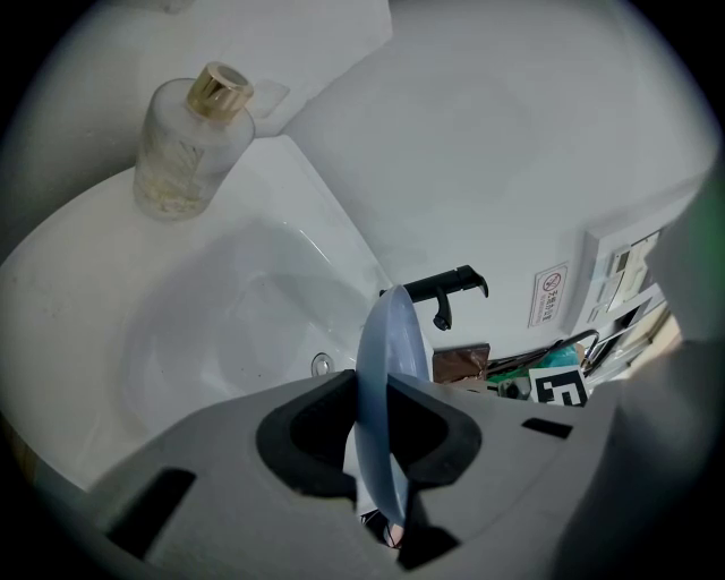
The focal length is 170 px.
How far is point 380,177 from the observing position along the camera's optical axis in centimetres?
27.2

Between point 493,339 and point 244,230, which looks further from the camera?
point 493,339

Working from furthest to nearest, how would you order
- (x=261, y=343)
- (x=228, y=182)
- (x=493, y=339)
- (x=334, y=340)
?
(x=493, y=339)
(x=334, y=340)
(x=261, y=343)
(x=228, y=182)

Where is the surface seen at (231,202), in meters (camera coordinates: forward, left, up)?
(0.135, 0.131, 0.087)

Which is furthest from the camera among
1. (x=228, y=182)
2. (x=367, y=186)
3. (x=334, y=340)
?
(x=334, y=340)

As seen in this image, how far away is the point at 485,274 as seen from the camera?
0.368 meters

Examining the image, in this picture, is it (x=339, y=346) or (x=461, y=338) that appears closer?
(x=339, y=346)

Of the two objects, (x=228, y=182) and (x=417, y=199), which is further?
(x=417, y=199)

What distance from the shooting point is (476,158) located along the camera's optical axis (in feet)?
0.719

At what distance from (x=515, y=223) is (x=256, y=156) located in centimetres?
46.8

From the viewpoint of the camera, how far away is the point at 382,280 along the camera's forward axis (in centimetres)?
36.1

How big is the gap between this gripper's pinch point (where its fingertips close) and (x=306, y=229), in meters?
0.191

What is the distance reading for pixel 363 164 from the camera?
0.259 metres

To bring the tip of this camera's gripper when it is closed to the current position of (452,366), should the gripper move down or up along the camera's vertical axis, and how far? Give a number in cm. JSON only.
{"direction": "down", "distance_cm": 22.8}

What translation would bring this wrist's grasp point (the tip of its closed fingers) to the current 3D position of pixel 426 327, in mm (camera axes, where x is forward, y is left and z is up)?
(405, -194, -68)

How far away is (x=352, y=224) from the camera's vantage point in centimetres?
30.6

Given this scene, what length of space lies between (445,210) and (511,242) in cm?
17.9

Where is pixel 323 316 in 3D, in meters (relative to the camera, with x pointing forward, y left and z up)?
(0.306, 0.072, -0.050)

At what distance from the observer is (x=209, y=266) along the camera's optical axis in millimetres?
145

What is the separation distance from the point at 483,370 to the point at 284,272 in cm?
71.8

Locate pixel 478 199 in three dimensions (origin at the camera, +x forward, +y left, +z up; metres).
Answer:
(0.266, -0.220, 0.171)

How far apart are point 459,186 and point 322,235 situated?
0.259 m

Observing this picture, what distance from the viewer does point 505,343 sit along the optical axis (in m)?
0.517

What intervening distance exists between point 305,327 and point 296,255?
0.136 metres

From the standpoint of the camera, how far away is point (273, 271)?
0.243 m

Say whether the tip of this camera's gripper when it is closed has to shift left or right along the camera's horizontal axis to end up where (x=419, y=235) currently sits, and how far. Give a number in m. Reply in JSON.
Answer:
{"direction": "right", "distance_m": 0.111}

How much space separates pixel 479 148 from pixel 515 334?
0.603 meters
